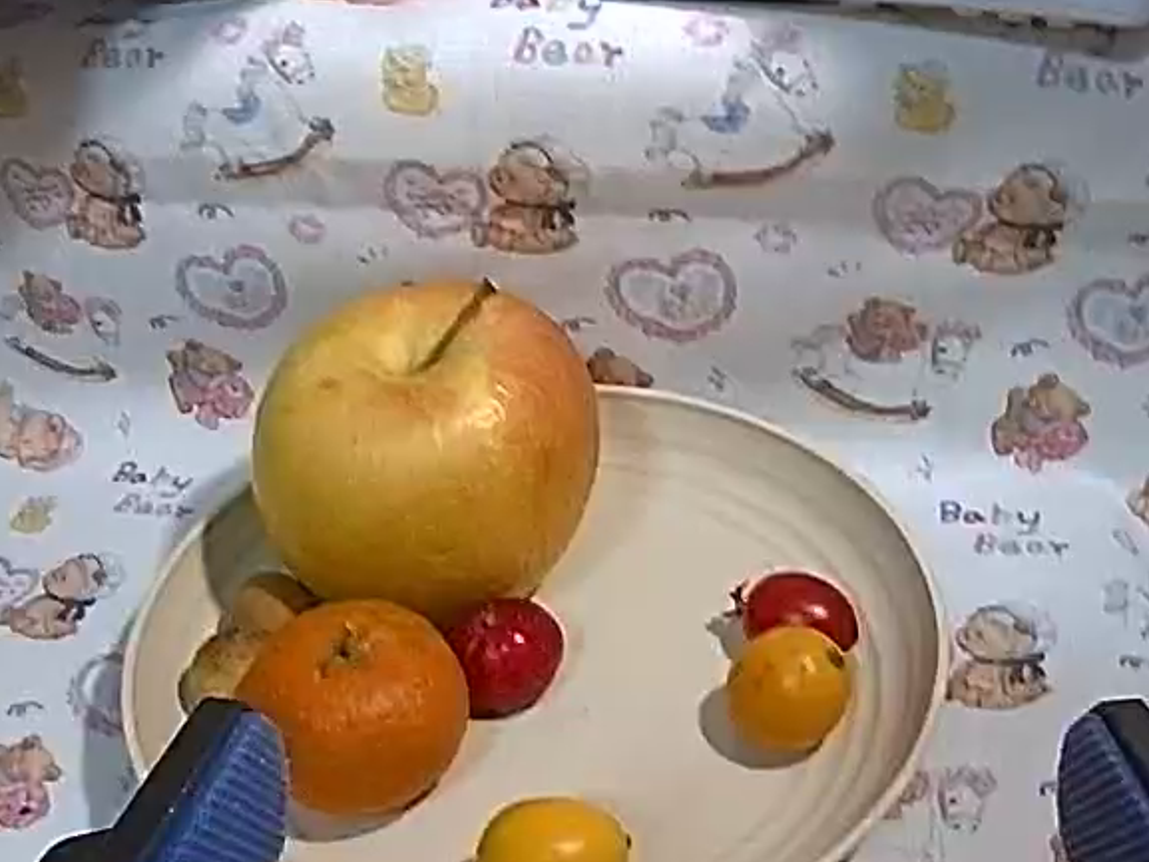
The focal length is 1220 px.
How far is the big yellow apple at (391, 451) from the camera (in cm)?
29.2
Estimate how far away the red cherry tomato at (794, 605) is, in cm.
30.2
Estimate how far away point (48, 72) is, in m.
0.317
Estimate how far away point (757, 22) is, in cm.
29.5
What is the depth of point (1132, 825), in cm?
9.2
